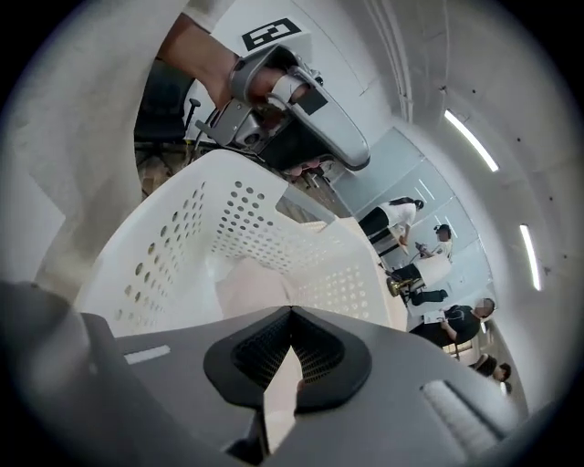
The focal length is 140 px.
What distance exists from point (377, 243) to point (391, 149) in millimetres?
2300

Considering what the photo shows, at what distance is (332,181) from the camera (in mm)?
3526

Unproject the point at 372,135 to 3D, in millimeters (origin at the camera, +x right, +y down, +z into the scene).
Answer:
(1926, -2375, 2603)

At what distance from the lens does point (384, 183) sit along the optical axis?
108.65 inches

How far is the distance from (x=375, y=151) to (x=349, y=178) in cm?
91.6

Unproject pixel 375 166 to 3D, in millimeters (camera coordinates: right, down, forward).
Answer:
(1989, -1629, 2809)

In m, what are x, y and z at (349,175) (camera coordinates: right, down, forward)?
(1.484, -1.518, 3.241)

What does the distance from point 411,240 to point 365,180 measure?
5.848 feet

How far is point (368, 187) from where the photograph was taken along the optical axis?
301.8cm

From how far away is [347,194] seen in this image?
337.5 centimetres

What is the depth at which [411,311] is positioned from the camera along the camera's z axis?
245.2 cm

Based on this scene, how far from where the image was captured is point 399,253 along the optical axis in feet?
8.997

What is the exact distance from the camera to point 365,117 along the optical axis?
6.964 feet

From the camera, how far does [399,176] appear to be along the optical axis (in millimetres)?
2520

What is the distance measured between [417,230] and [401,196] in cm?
83.3

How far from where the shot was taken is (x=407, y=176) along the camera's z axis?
7.887ft
